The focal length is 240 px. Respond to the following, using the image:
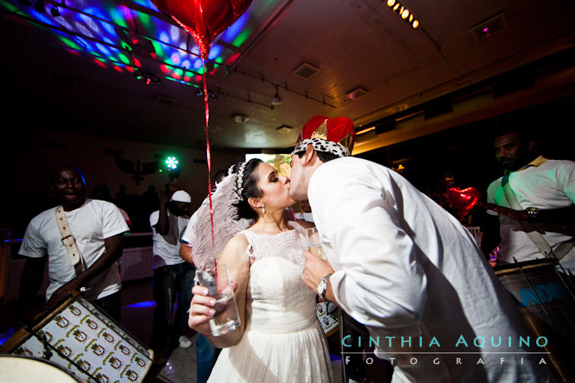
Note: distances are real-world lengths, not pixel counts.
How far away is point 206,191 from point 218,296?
12.7 metres

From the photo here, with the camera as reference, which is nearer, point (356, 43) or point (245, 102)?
point (356, 43)

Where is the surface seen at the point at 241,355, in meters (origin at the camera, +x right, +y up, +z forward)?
(-0.28, -0.99, 1.45)

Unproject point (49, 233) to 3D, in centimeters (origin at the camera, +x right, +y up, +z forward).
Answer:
(-253, -44, 254)

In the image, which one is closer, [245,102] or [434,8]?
[434,8]

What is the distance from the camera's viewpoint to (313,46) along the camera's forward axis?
17.0ft

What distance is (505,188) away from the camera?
2977 millimetres

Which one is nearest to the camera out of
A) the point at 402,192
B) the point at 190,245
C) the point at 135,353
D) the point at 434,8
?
the point at 402,192

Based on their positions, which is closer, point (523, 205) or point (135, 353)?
point (135, 353)

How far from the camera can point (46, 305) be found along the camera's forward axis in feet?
7.48

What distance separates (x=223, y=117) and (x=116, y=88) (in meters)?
3.17

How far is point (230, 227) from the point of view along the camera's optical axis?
7.41ft

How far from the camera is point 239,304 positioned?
1482 mm

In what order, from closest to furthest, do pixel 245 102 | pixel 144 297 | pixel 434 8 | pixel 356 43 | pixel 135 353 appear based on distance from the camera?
1. pixel 135 353
2. pixel 434 8
3. pixel 356 43
4. pixel 144 297
5. pixel 245 102

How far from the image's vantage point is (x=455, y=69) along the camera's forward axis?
6230mm

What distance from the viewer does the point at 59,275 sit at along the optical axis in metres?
2.49

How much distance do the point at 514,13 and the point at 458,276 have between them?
625cm

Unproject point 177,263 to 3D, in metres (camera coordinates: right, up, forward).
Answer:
(-1.71, -1.11, 3.71)

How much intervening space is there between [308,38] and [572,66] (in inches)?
264

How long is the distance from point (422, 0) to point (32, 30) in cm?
717

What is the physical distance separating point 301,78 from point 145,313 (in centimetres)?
670

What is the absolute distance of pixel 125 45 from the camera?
500 centimetres

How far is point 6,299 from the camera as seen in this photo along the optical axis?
5758 millimetres
